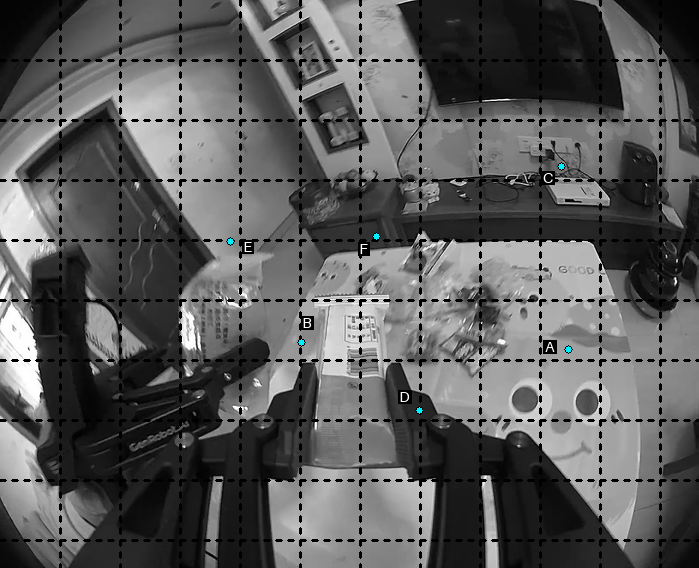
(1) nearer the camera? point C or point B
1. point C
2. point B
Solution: 2
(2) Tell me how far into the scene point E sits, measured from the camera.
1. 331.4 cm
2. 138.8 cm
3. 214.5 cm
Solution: 3
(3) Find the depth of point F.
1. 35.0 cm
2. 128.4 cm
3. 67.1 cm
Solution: 2
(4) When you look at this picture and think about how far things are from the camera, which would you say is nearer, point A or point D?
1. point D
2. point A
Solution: 1
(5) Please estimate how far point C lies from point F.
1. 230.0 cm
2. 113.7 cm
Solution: 2
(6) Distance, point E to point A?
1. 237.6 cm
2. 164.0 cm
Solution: 1
